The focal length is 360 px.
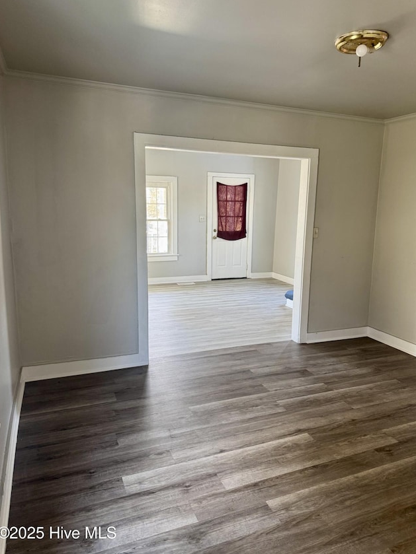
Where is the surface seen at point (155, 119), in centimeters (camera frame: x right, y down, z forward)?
(-46, -136, 314)

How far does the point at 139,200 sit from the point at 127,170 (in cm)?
27

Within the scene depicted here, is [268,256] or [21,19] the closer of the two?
[21,19]

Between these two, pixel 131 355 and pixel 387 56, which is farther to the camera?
pixel 131 355

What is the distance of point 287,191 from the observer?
7.56 m

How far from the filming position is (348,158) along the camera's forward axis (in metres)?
3.92

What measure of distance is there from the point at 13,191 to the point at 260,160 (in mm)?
5752

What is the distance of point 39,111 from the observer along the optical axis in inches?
111

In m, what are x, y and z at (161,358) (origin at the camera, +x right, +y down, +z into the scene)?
(-0.46, 0.82, 3.61)

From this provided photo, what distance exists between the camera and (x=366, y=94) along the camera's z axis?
10.1ft

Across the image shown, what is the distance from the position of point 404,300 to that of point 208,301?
2.91 m

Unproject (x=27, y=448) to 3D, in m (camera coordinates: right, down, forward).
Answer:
(-1.10, 1.04, 2.22)

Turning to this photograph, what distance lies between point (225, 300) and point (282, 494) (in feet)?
13.6

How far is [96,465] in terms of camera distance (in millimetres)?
2083

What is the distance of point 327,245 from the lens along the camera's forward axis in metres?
4.01

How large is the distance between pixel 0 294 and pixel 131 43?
1680 millimetres

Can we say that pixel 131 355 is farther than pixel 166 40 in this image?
Yes

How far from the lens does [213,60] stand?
2.40 metres

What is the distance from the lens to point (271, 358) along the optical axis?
364 centimetres

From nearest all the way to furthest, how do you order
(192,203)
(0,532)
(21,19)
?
(0,532) < (21,19) < (192,203)

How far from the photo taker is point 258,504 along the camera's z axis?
72.0 inches

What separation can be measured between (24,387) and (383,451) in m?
2.67

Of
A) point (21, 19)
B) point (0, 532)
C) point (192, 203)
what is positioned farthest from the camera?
point (192, 203)
